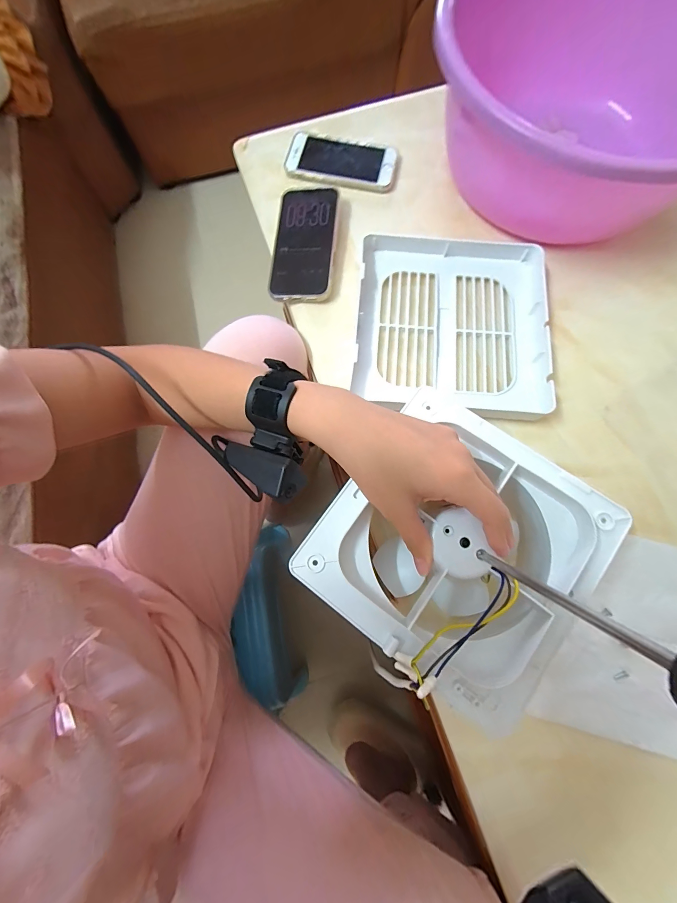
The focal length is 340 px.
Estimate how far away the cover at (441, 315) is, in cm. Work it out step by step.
Edge pixels: (355, 336), (551, 336)
True span parallel to the image plane: about 21.2 cm
Span in the image = 551 - 355 = 196 px
Distance from the camera = focal length * true span / span in the image = 340 * 21.2 / 196 = 36.8 cm
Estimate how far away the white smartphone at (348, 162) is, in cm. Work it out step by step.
Edge pixels: (287, 152), (396, 172)
True span parallel to the image plane: about 14.4 cm
Span in the image = sqrt((396 - 287)^2 + (172 - 152)^2) = 111 px
Distance from the camera = focal length * true span / span in the image = 340 * 14.4 / 111 = 44.1 cm
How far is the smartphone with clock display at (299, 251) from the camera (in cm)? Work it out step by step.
Edge pixels: (311, 188), (297, 302)
True span parallel to the image plane: about 13.6 cm
Span in the image = sqrt((311 - 297)^2 + (302 - 188)^2) = 115 px
Distance from the camera = focal length * true span / span in the image = 340 * 13.6 / 115 = 40.2 cm
